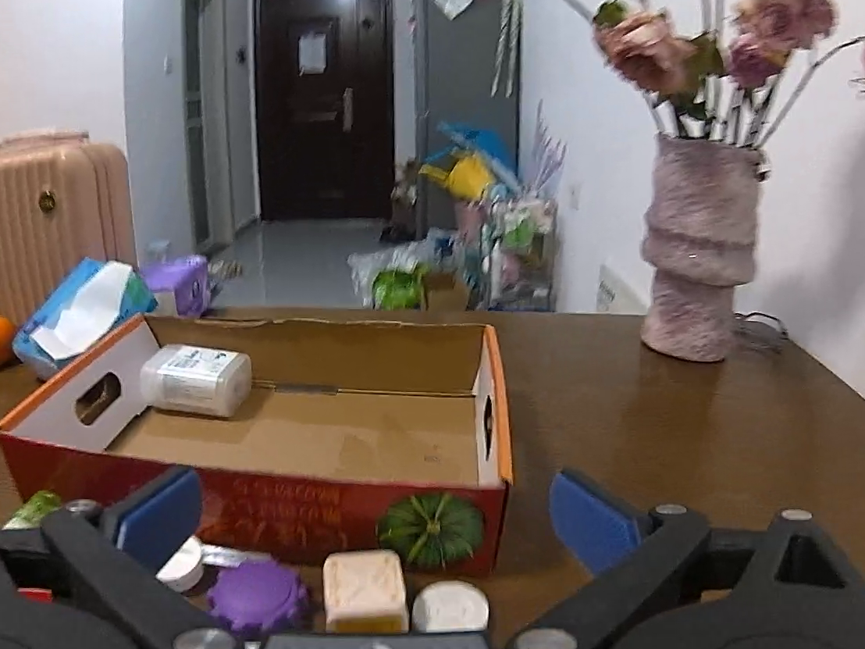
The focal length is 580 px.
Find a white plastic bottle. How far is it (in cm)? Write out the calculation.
Location: (195, 379)
Opposite edges: (140, 373), (251, 388)
Size in pixels = sqrt((251 - 140)^2 + (388 - 373)^2) = 112 px
True size ≈ 10.0 cm
Distance = focal length * true size / size in pixels = 580 * 10.0 / 112 = 51.8 cm
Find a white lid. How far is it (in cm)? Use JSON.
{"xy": [451, 607], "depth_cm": 28.3}
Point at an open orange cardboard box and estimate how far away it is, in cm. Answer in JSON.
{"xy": [299, 489], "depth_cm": 30.1}
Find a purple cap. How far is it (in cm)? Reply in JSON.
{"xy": [258, 594], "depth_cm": 28.3}
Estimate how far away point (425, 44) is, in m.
2.794
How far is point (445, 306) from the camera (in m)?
2.500
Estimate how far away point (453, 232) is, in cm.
313.6
